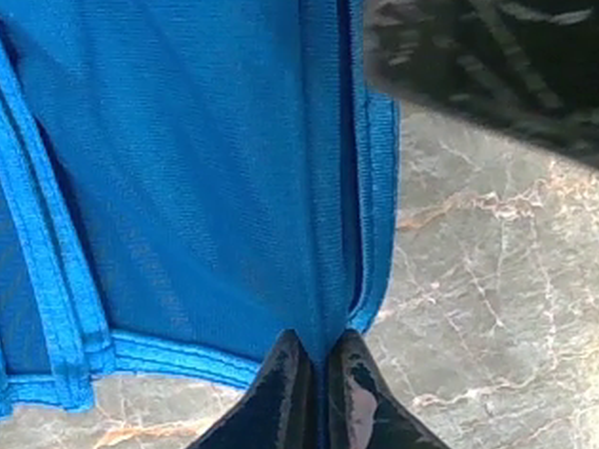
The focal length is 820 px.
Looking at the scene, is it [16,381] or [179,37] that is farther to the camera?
[16,381]

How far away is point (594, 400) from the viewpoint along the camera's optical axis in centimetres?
21.7

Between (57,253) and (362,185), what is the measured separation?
0.073 metres

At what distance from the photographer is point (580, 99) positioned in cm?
8.0

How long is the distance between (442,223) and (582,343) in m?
0.052

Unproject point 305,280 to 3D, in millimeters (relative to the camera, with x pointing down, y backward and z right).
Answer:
(13, -189, 1)

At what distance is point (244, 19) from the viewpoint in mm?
169

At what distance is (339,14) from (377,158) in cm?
3.3

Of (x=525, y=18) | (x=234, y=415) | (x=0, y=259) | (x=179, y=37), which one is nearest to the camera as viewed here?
(x=525, y=18)

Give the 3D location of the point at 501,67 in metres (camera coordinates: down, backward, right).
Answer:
(-0.016, -0.083, 0.020)

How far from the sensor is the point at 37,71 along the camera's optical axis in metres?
0.179

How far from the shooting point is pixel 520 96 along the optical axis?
0.274 ft

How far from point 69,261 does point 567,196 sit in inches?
4.64

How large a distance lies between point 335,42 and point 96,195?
6.5cm

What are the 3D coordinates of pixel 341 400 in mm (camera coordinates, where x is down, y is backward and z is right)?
(23, -108, 6)

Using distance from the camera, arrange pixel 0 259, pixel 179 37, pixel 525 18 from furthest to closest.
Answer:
pixel 0 259
pixel 179 37
pixel 525 18

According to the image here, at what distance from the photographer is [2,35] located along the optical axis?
177mm

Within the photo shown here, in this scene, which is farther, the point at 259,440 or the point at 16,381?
the point at 16,381

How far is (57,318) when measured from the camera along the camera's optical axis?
0.658ft

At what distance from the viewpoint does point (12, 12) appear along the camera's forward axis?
0.571 ft

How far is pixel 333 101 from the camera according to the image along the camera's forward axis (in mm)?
177

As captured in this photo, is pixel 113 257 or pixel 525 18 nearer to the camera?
pixel 525 18

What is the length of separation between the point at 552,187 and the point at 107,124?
102mm
